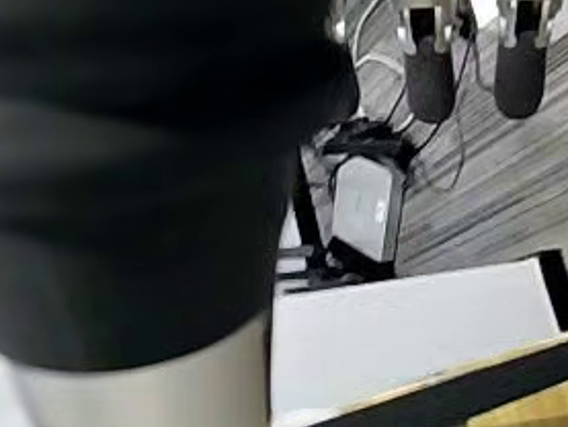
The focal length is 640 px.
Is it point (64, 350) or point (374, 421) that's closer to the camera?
point (64, 350)
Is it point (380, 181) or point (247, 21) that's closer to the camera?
point (247, 21)
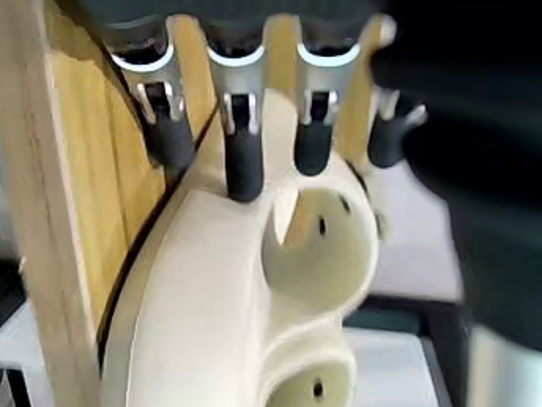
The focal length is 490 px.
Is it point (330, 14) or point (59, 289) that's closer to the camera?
point (330, 14)
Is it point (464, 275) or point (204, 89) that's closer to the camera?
point (464, 275)
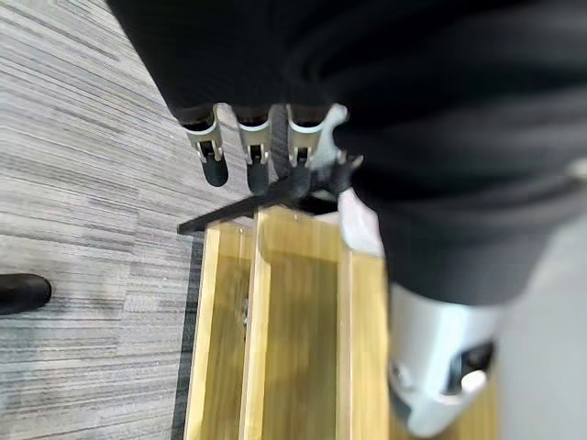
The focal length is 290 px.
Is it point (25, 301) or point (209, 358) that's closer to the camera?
point (25, 301)
